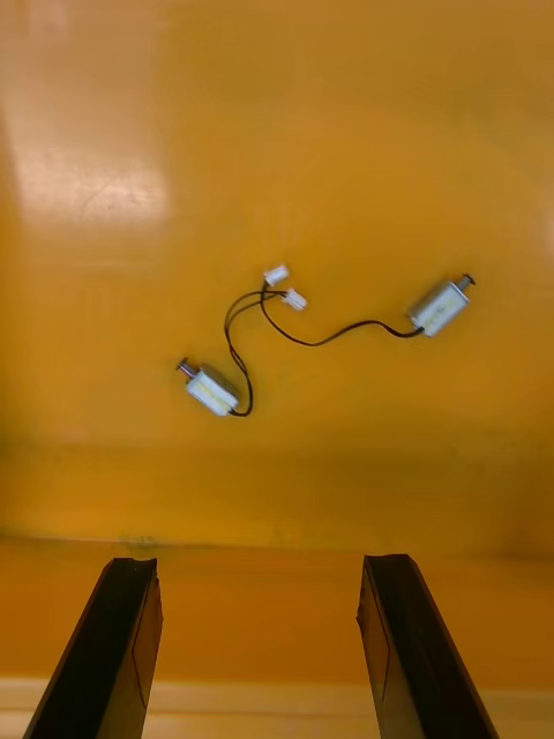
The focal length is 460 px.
Q: how far away is the spot at pixel x=282, y=173 from the camera in this shot
A: About 16.9 cm.
Q: dist the spot at pixel x=495, y=707 to the spot at pixel x=74, y=67?
A: About 27.8 cm.
Q: Camera-wise, the spot at pixel x=74, y=67 or the spot at pixel x=458, y=442, which is closer?
A: The spot at pixel x=74, y=67.
Q: Compute the norm of the vector from the spot at pixel x=96, y=101 to the spot at pixel x=458, y=442.
A: About 20.3 cm.
Q: which is nearer, the spot at pixel x=516, y=288 or the spot at pixel x=96, y=101
A: The spot at pixel x=96, y=101.
